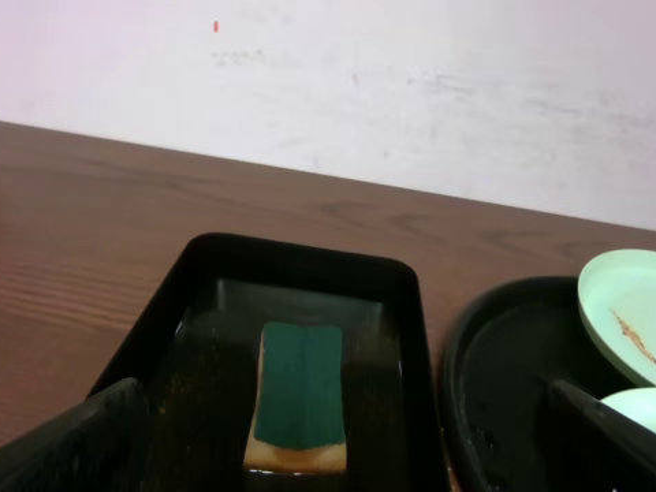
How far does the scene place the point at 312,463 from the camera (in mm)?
239

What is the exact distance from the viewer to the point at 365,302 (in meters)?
0.385

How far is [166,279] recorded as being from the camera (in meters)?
0.320

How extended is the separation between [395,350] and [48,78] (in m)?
0.577

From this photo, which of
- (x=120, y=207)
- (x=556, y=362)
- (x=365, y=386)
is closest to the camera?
(x=365, y=386)

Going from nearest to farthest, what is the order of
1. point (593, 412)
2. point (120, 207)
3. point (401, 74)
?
1. point (593, 412)
2. point (120, 207)
3. point (401, 74)

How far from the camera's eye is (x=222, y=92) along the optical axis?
575 millimetres

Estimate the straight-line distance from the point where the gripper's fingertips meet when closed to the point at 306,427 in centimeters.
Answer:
16.0

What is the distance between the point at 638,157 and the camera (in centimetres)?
54.1

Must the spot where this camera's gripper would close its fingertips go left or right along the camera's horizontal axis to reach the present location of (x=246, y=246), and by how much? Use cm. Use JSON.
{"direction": "left", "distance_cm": 7.0}

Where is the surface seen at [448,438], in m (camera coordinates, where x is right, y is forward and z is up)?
(0.076, 0.274, -0.120)

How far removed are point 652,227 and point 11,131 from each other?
880 millimetres

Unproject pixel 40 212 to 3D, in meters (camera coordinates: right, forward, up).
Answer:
(-0.284, 0.446, 0.033)

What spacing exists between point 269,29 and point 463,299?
38.4cm

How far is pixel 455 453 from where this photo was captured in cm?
26.5

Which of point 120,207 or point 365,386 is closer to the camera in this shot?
point 365,386

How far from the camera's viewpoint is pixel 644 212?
0.577 meters

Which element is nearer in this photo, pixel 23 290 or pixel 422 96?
pixel 23 290

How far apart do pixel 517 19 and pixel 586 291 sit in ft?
1.016

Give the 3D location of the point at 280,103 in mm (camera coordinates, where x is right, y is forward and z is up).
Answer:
(-60, 572, 183)

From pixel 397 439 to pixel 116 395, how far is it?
0.226m

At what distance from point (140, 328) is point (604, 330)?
14.41 inches

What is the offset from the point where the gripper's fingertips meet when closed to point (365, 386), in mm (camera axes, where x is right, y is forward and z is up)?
(24, 213, -64)

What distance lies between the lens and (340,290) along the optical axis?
385 millimetres

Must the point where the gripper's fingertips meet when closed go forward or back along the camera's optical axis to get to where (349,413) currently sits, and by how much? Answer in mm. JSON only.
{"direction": "forward", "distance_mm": 191}

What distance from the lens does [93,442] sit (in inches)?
3.03
